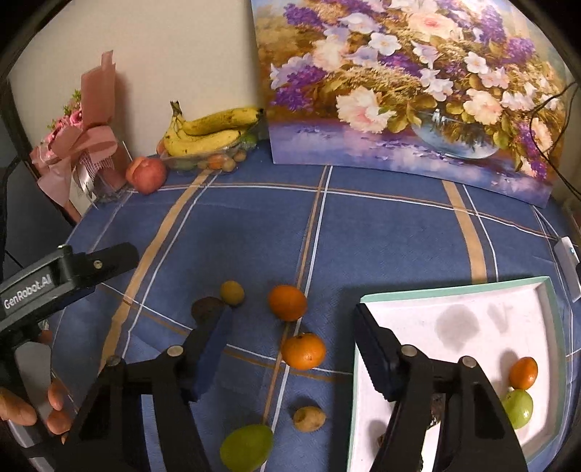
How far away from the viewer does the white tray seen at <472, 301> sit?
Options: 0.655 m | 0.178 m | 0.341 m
0.178 m
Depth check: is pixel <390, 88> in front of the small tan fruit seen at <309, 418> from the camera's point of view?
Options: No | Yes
No
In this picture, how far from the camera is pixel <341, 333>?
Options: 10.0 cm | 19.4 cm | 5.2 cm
19.4 cm
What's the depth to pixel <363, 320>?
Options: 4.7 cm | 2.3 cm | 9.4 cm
9.4 cm
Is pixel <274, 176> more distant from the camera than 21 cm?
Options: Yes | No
Yes
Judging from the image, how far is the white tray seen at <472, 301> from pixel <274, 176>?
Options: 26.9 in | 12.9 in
12.9 in
